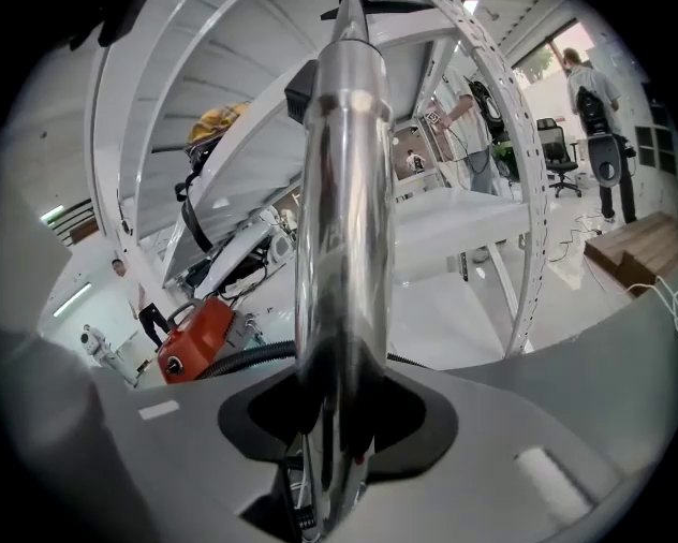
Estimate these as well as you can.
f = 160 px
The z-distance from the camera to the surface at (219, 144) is 10 inches.
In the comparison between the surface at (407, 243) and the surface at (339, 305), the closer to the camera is the surface at (339, 305).
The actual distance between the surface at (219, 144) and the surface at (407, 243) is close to 18 inches.
